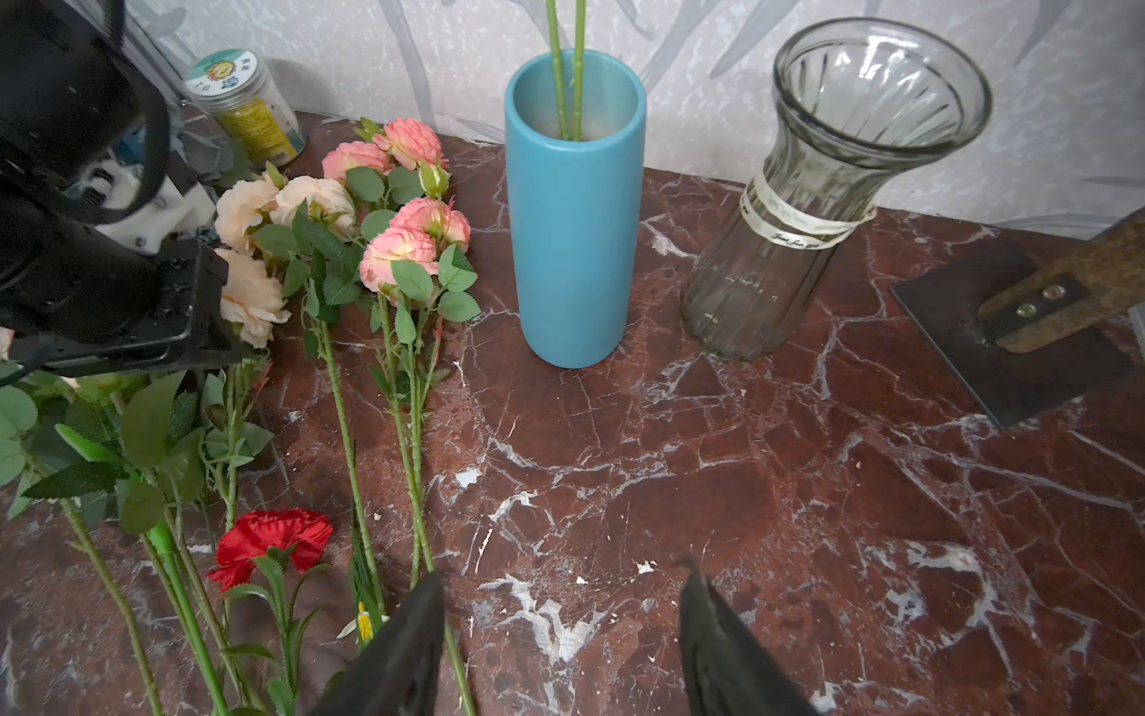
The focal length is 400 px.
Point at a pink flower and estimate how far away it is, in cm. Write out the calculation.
Location: (352, 155)
Opposite edges: (322, 165), (387, 154)
Size in the image = sqrt((387 - 322)**2 + (165 - 154)**2) = 66 px
Actual size ~ 6.7 cm
Distance from the camera = focal length * actual size / size in the image = 400 * 6.7 / 66 = 40.6 cm
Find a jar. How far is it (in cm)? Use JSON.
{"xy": [880, 95], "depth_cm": 22.8}
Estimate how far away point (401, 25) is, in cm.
44.2
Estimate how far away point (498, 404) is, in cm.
36.9
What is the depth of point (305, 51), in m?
0.493
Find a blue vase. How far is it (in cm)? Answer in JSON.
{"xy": [574, 182], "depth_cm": 20.0}
